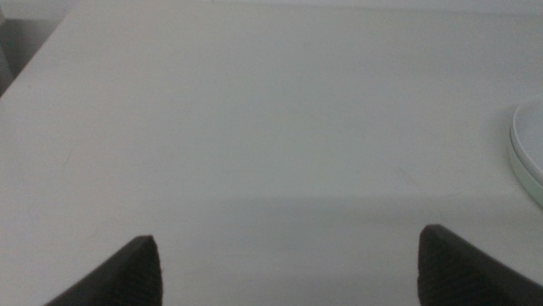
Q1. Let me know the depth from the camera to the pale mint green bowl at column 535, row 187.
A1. Approx. 30.2 cm.

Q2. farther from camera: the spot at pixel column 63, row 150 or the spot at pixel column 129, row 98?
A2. The spot at pixel column 129, row 98.

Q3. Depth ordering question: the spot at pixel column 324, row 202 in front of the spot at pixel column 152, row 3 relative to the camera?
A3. Yes.

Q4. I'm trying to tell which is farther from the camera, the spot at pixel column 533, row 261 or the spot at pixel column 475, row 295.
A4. The spot at pixel column 533, row 261.

